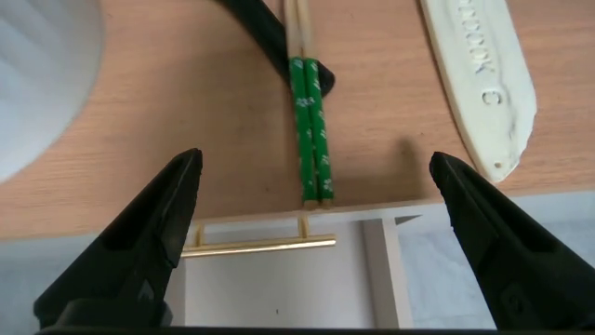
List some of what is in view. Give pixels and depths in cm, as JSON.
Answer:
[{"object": "black spoon", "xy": [255, 27], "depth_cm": 19.4}, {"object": "chopsticks", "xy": [311, 121], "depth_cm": 17.1}]

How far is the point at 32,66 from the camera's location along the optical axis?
139 mm

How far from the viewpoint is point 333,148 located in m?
0.184

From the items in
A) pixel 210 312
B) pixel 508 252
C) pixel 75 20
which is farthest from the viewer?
pixel 210 312

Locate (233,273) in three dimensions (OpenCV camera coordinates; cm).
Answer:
(-11.1, 18.9, 53.8)

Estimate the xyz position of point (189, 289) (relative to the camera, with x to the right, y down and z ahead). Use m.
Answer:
(-0.184, 0.212, 0.520)

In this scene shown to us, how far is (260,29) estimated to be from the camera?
192mm

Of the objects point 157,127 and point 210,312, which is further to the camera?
point 210,312

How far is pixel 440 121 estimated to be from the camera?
0.187m

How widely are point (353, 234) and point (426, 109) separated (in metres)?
0.403

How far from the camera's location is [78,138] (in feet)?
0.592

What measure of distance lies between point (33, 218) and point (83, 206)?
0.094 feet

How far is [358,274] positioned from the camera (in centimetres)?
53.7

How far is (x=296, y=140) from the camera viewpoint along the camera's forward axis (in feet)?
0.605

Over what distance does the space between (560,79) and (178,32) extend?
0.259 m

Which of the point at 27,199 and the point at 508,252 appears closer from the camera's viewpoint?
the point at 508,252

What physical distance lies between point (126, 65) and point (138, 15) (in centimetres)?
4.1

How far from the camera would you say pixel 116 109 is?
0.187 metres
